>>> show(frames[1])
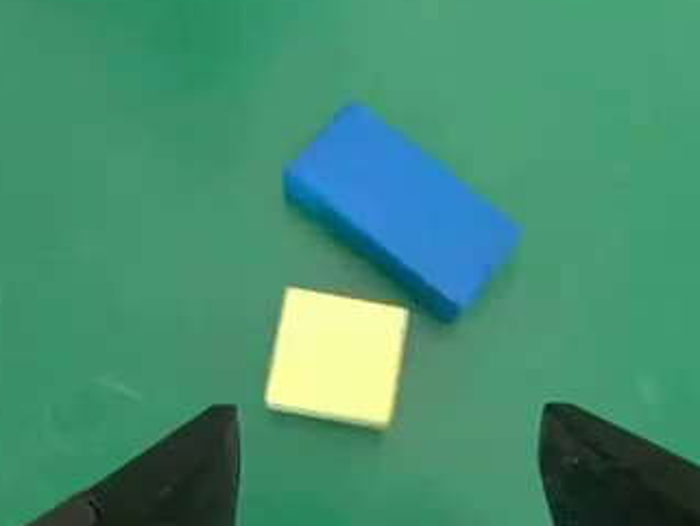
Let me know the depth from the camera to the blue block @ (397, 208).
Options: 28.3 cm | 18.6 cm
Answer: 18.6 cm
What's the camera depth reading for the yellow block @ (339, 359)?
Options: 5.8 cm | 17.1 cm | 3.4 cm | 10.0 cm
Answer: 17.1 cm
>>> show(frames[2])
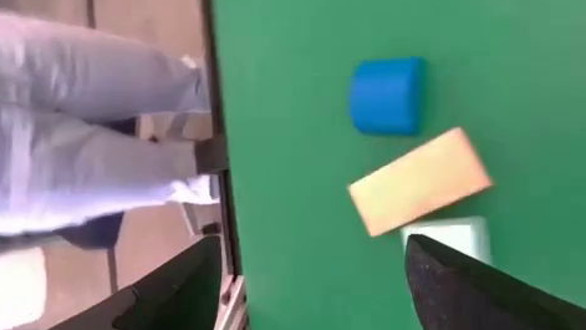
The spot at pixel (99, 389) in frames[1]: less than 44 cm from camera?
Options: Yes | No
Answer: Yes
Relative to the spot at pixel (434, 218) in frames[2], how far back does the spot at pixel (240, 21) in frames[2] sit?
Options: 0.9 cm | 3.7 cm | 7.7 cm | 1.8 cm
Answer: 7.7 cm
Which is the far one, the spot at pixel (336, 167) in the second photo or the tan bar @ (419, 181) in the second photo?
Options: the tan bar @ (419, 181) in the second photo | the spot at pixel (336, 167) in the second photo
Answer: the spot at pixel (336, 167) in the second photo
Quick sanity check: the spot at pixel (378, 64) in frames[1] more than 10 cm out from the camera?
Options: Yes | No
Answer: Yes
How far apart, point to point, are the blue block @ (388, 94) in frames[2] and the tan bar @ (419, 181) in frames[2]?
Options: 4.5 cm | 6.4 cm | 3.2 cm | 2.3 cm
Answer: 4.5 cm
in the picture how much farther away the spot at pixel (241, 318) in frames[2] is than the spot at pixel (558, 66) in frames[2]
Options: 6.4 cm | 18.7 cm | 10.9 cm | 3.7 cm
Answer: 10.9 cm
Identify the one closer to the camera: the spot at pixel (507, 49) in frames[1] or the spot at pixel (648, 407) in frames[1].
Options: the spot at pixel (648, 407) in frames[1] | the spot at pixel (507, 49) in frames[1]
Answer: the spot at pixel (648, 407) in frames[1]
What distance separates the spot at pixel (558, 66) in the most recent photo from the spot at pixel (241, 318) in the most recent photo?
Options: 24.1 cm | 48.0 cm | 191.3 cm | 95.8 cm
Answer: 24.1 cm
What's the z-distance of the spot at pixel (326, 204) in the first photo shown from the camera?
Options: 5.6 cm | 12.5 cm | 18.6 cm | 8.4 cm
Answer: 18.6 cm
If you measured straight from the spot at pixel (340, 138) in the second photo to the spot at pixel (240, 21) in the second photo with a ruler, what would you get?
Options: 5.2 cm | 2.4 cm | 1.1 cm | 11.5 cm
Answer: 11.5 cm
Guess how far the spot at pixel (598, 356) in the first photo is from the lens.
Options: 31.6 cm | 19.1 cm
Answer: 19.1 cm
